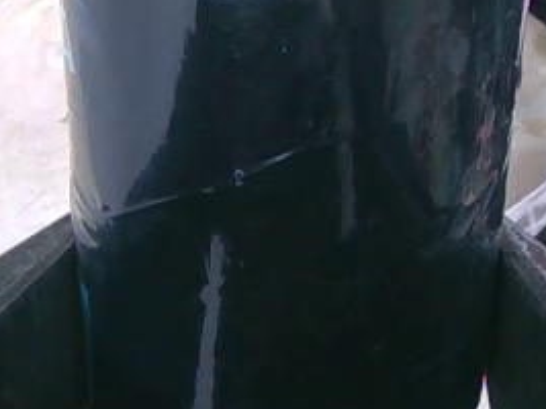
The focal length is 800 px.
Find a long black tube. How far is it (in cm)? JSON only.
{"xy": [307, 111], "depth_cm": 8.9}
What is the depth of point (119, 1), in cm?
9.1
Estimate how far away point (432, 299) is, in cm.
10.4
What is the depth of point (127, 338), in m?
0.10
